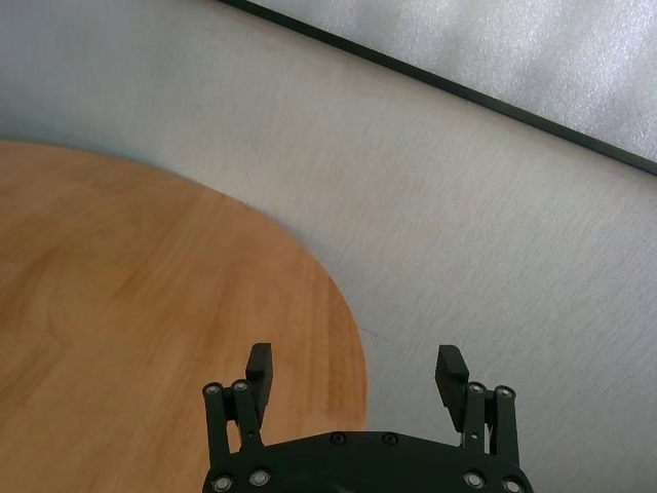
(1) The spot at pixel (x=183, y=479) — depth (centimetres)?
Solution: 24.0 cm
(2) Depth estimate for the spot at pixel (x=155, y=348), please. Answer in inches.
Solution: 12.5 in
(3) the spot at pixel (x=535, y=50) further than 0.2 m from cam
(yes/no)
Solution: yes
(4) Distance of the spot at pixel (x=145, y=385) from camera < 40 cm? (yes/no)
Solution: yes
